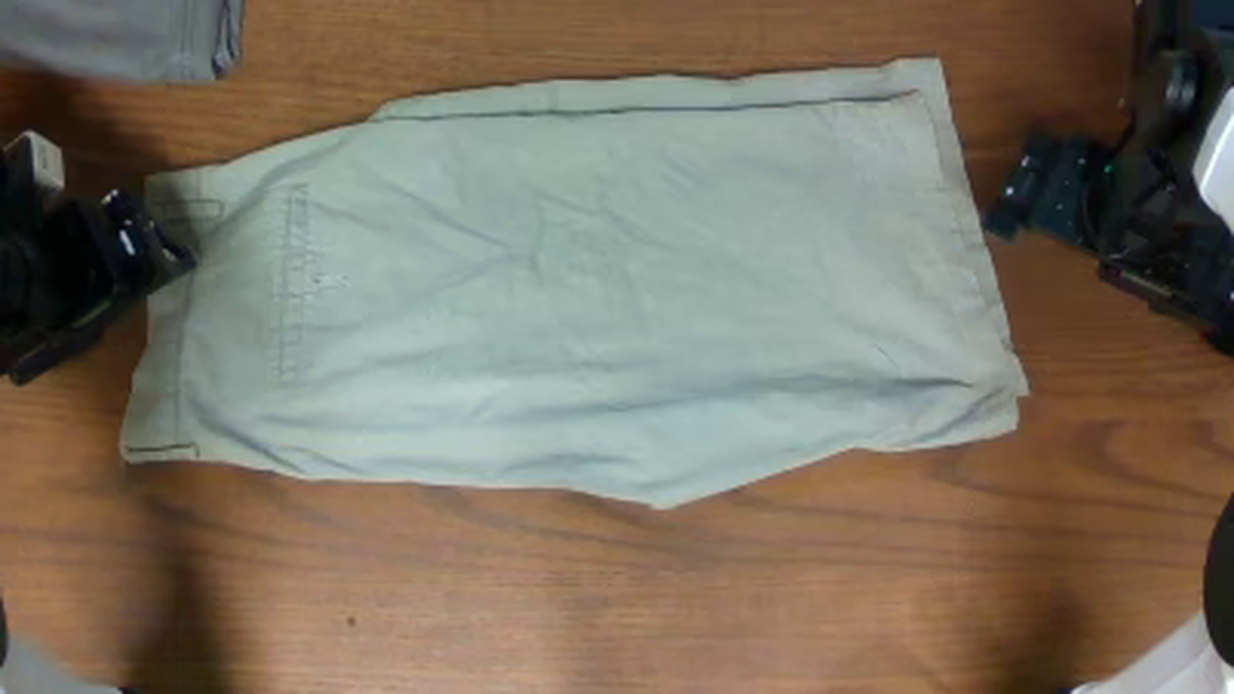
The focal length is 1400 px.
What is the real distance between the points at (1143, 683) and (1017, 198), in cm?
30.8
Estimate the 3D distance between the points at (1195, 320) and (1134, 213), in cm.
9.8
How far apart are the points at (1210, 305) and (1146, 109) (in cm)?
19.7
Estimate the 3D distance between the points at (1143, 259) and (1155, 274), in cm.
1.1
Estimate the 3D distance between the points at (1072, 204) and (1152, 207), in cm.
8.0
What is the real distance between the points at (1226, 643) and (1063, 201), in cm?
35.1
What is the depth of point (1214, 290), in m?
0.794
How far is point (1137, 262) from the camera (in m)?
0.783
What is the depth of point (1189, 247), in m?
0.783
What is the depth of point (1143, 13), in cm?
73.4
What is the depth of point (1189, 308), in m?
0.780
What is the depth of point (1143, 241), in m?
0.754
